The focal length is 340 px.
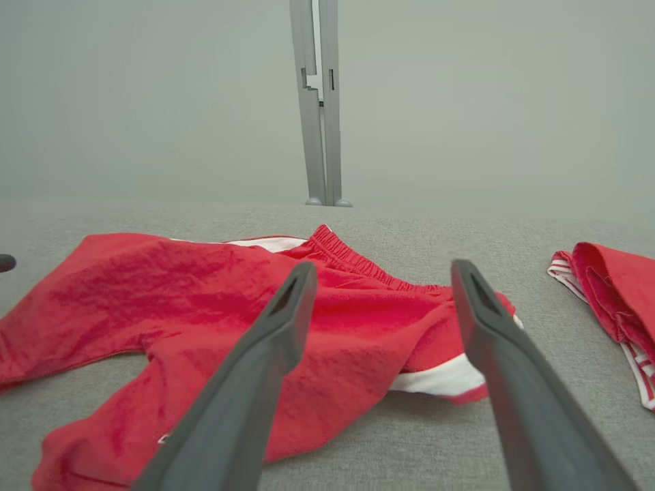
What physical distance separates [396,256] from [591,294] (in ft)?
0.56

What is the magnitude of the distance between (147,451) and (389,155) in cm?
62.0

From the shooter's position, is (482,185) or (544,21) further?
(482,185)

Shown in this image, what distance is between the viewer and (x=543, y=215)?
0.68 meters

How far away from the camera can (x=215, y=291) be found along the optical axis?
0.829ft

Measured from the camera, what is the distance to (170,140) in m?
0.76

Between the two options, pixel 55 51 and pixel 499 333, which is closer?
pixel 499 333

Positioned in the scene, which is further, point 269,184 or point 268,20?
point 269,184

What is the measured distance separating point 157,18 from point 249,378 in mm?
765

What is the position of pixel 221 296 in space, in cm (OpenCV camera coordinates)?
(-7.4, 3.6, 25.1)

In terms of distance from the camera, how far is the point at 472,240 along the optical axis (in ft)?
1.16

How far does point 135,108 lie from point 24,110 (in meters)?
0.27

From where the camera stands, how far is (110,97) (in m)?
0.73

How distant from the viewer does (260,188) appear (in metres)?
0.78

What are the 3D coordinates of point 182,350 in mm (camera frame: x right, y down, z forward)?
(-82, 61, 204)

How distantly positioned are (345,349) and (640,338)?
0.692 ft

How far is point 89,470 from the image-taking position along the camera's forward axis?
0.564 feet

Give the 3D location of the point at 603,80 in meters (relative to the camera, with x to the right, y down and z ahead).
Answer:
(0.485, -0.294, 0.524)

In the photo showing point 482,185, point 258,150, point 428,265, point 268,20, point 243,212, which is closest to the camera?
point 428,265

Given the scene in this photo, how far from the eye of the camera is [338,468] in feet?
0.59

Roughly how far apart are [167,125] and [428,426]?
76.1 centimetres

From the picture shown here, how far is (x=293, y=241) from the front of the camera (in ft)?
1.06

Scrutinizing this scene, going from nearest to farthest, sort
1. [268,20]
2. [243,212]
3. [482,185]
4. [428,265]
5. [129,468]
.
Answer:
[129,468] → [428,265] → [243,212] → [268,20] → [482,185]
